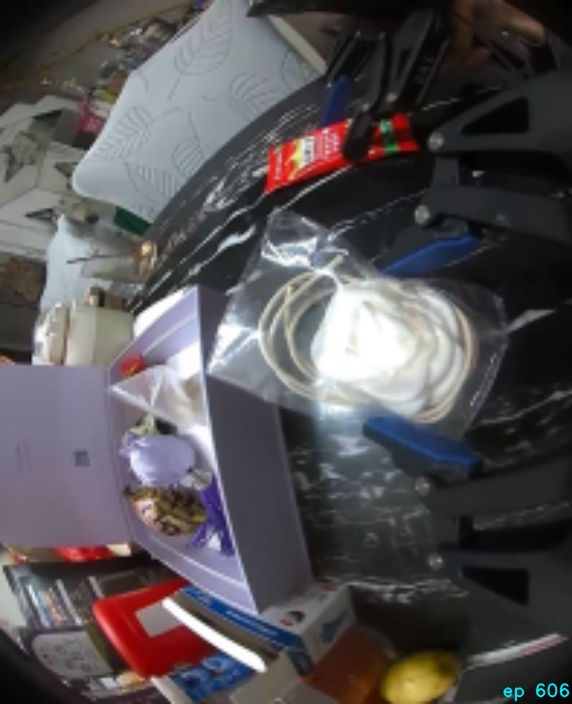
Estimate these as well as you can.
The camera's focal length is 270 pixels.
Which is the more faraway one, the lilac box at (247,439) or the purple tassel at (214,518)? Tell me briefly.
Probably the purple tassel.

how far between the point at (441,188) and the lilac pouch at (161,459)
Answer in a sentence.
They're about 248 millimeters apart.

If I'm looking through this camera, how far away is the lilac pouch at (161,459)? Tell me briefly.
Maybe 194 millimeters.

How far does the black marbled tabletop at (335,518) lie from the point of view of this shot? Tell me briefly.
Around 150 millimeters.

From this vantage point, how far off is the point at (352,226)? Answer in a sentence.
Its depth is about 164 millimeters.

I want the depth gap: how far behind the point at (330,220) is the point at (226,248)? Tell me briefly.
Approximately 68 millimeters.

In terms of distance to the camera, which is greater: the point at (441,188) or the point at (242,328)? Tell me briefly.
Probably the point at (242,328).

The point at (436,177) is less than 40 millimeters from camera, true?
no

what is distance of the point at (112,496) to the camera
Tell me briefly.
Approximately 229 millimeters.

